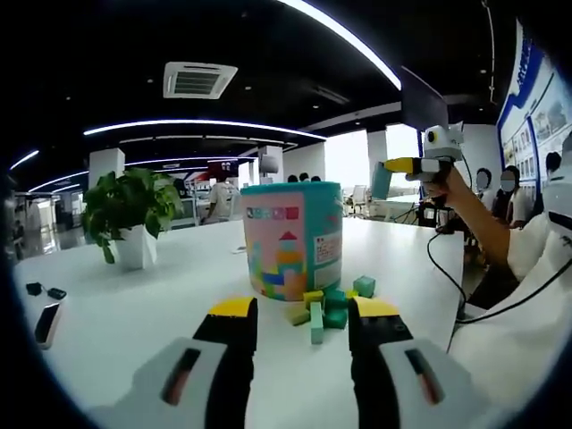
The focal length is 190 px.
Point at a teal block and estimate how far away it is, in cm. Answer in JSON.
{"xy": [382, 181], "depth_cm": 27.4}
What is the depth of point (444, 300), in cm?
23.9
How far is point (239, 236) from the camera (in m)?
0.774
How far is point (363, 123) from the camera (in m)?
4.778
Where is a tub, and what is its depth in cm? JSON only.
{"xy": [292, 239], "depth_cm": 29.1}
